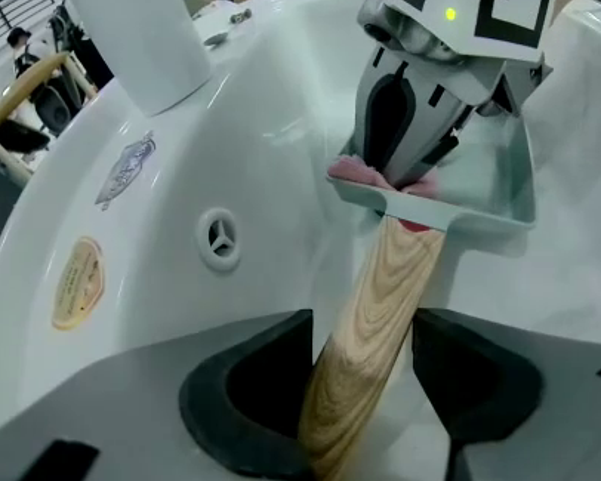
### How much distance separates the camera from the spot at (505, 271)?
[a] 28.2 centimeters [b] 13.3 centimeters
[b]

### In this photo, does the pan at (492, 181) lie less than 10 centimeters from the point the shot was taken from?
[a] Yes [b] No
[b]

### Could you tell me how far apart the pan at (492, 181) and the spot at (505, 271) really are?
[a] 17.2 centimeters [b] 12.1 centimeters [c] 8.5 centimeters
[c]

